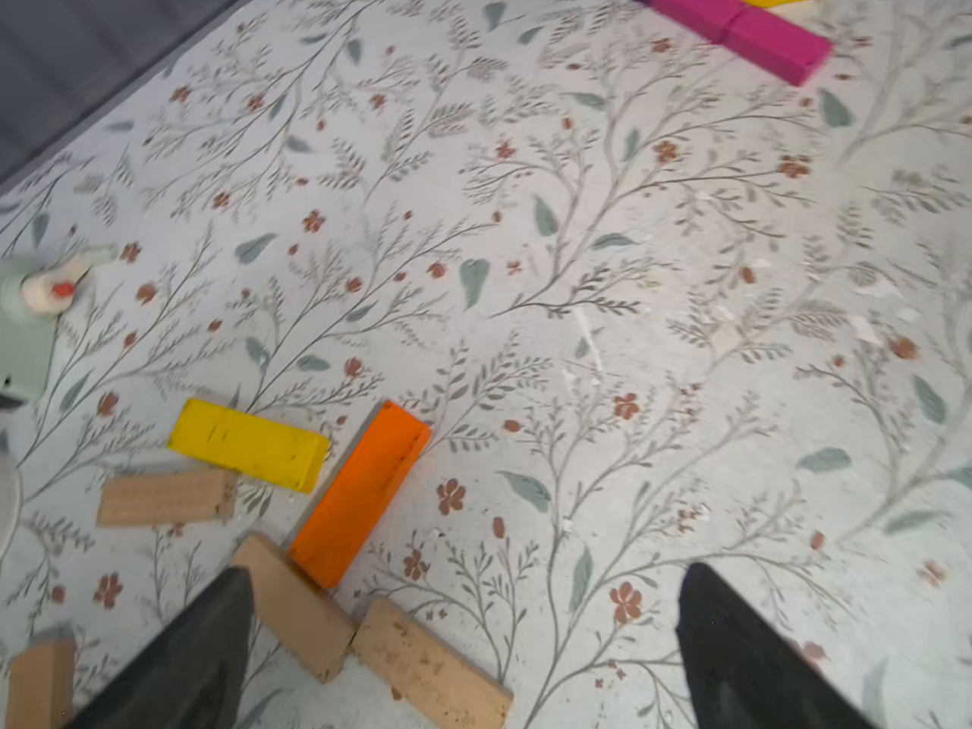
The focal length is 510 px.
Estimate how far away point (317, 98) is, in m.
0.406
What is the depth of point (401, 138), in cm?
37.5
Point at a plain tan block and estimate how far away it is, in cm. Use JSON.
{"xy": [454, 692], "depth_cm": 22.5}
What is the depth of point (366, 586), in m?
0.261
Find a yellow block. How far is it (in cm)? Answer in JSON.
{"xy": [276, 452], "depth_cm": 28.2}
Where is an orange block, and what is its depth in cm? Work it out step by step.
Location: (332, 538)
Opposite edges: (335, 480), (383, 511)
Apparent span = sqrt((383 - 335)^2 + (511 - 480)^2) = 57 px
True span ≈ 3.0 cm
Depth = focal length * true span / apparent span = 510 * 3.0 / 57 = 26.8 cm
